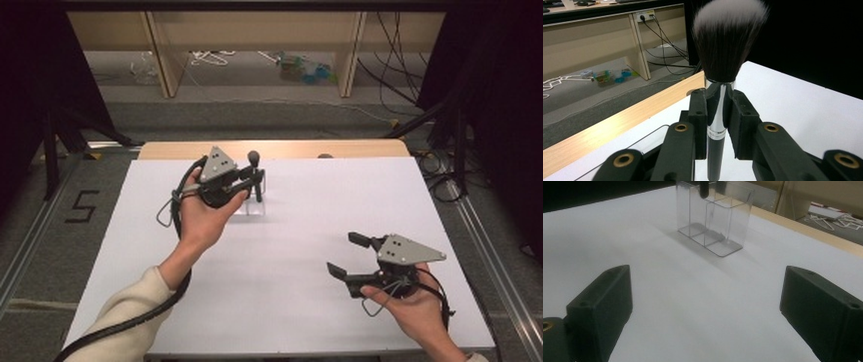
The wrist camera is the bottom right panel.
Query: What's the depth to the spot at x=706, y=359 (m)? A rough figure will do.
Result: Depth: 0.22 m.
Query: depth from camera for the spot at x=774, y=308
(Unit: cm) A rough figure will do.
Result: The spot at x=774, y=308 sits about 28 cm away.
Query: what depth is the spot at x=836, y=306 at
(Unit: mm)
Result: I'd estimate 76 mm.
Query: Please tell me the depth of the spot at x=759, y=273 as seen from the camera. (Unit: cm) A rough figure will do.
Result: I'd say 33 cm.
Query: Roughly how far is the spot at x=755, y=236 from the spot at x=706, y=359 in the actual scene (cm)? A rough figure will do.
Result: About 28 cm, straight-line.
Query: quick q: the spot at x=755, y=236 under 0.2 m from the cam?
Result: no
